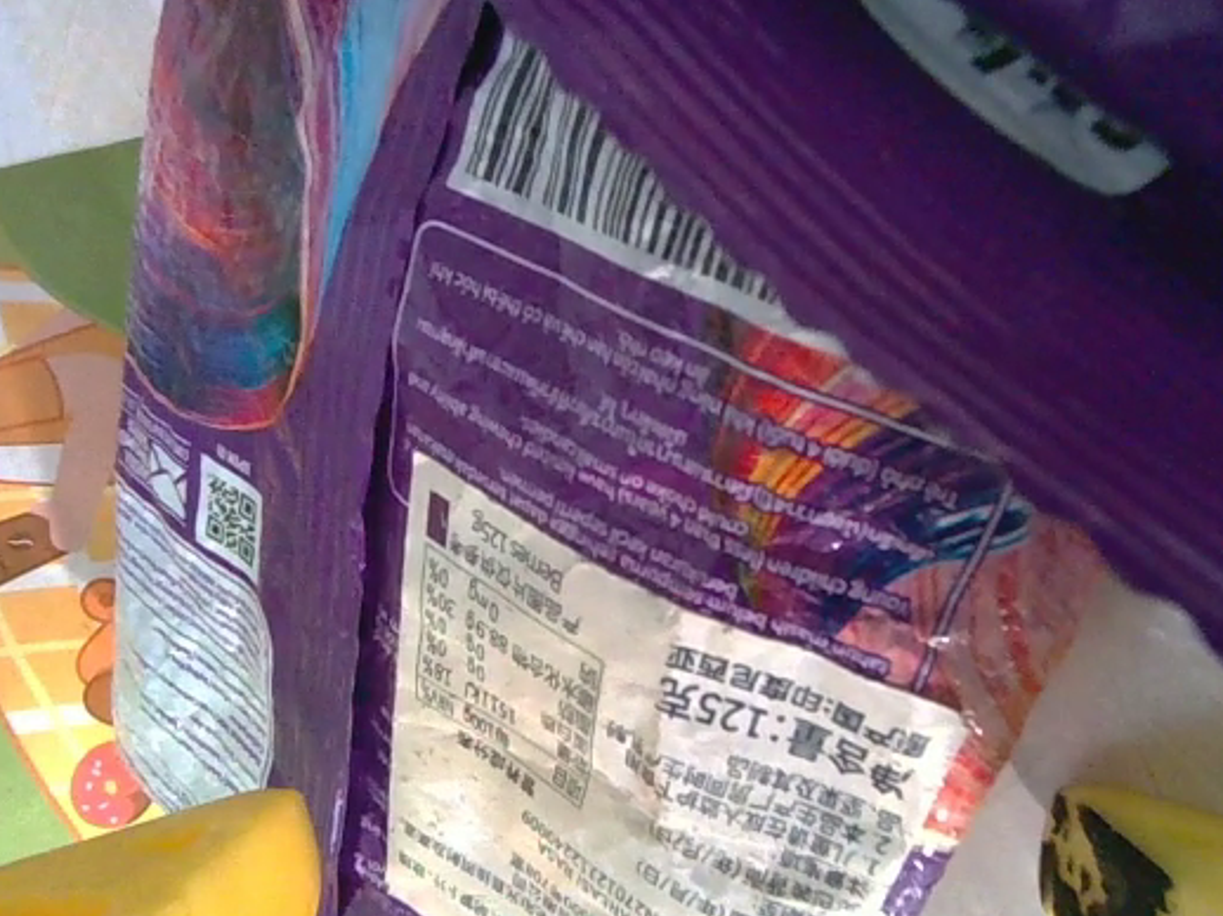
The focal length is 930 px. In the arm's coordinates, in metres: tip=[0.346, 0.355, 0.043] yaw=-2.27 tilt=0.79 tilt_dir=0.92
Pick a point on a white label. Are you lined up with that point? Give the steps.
White label: at (683, 709)
Going straight down, the gripper lands at: (676, 836)
Error right in the image: about 0.006 m
Error up in the image: about 0.024 m
Image right, in the arm's axes = (cos(yaw), sin(yaw)) = (cos(-2.27), sin(-2.27)) = (-0.644, -0.765)
Image up, in the arm's axes = (-sin(yaw), cos(yaw)) = (0.765, -0.644)
Move = error right * image right + error up * image up = 0.006 * (-0.644, -0.765) + 0.024 * (0.765, -0.644) = (0.014, -0.020) m
Goal = tip + move = (0.346, 0.355) + (0.014, -0.020) = (0.360, 0.335) m
Distance to move = sqrt(0.014^2 + (-0.020)^2) = 0.024 m
Lined up (within 0.02 m)? 0.024 >= 0.02, so no
